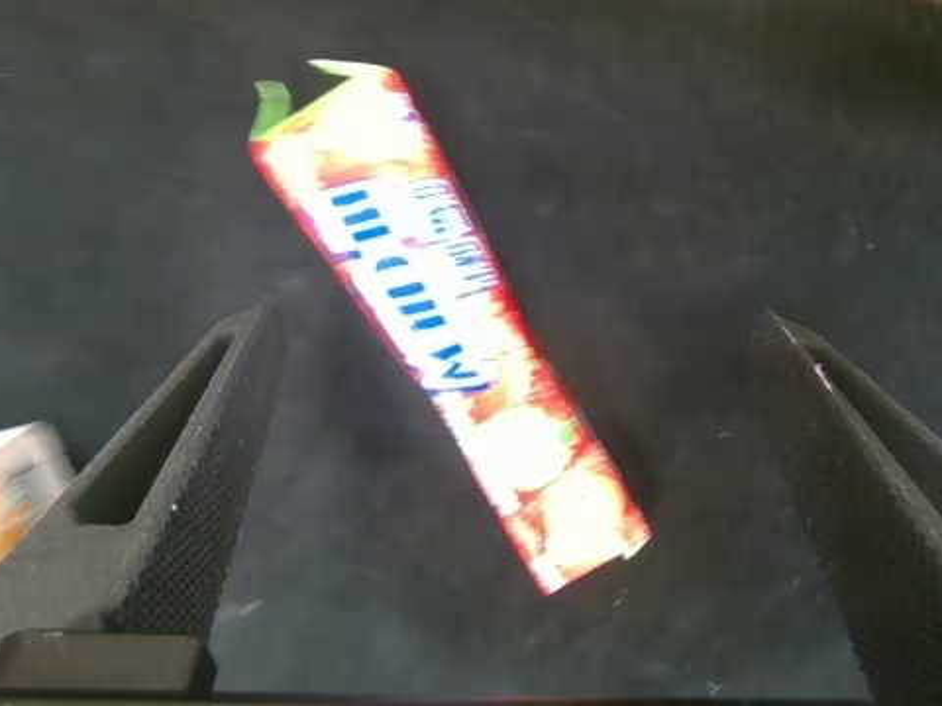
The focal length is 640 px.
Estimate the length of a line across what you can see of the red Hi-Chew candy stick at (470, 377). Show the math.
Real size ≈ 12.1 cm
Edges: (317, 100), (580, 576)
Size in pixels = √((580 − 317)² + (576 − 100)²) = 544 px
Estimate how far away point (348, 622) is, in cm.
17.5
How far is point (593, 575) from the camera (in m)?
0.175
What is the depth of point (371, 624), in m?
0.176
